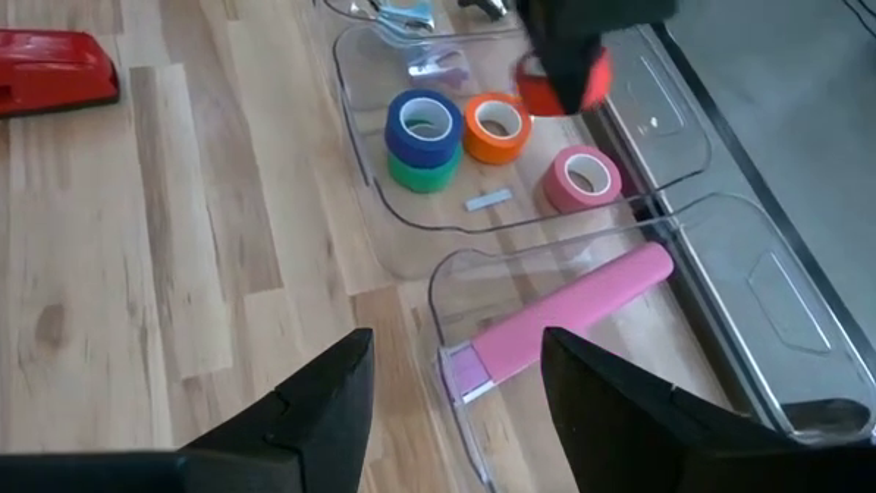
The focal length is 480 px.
the blue roll seen at x=426, y=118 less than 19 inches from the end effector fingertips
Write 1 for yes and 0 for no.
Answer: 1
Figure out the distance from the fingertips to the green roll seen at x=421, y=181. Use a full sentence.
Answer: The gap between the jaw tips and the green roll seen at x=421, y=181 is about 11.9 inches.
what's the side-to-side gap from the fingers to the red stapler seen at x=18, y=72
Use a full sentence.
Answer: In the left-right direction, the red stapler seen at x=18, y=72 is displaced from the claw by 11.9 inches to the left.
